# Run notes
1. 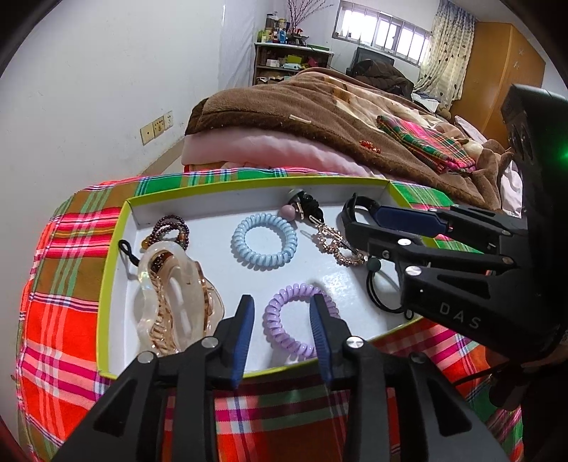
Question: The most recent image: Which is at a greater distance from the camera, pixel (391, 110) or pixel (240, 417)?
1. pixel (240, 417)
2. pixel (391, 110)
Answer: 2. pixel (391, 110)

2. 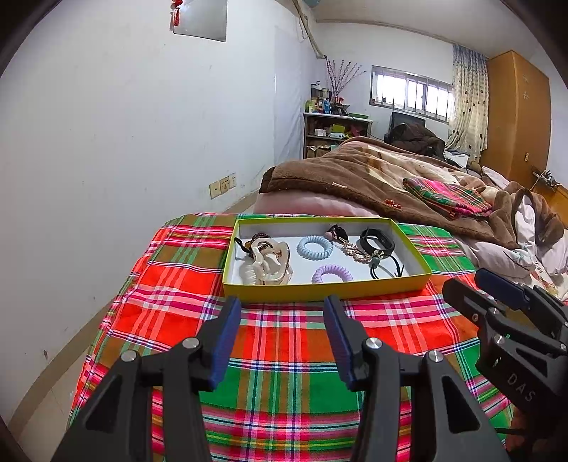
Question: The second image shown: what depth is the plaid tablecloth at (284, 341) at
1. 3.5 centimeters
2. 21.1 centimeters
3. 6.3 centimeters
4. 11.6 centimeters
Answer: 2. 21.1 centimeters

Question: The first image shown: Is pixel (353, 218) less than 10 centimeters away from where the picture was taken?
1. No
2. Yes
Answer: 1. No

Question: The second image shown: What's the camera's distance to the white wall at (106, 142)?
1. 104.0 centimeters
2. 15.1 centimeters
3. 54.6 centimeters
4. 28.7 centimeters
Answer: 3. 54.6 centimeters

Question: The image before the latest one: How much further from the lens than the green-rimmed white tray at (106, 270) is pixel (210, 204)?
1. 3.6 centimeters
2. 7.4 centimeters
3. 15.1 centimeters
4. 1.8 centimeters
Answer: 2. 7.4 centimeters

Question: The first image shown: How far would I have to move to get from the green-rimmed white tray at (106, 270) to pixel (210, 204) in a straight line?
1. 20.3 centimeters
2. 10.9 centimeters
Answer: 2. 10.9 centimeters

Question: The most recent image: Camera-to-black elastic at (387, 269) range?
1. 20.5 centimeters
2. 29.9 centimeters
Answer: 2. 29.9 centimeters

